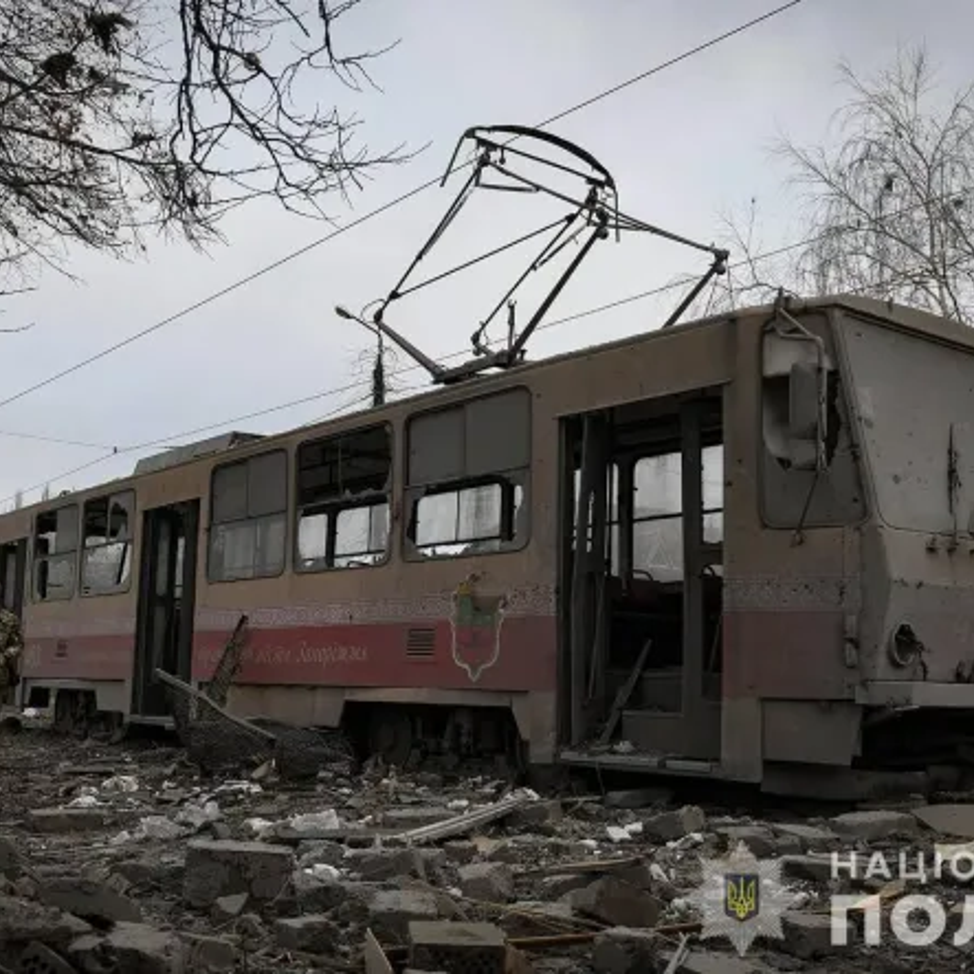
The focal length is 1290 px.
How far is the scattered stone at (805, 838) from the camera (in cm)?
625.4
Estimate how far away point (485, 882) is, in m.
5.26
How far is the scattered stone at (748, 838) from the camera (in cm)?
617.2
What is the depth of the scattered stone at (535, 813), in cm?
725.4
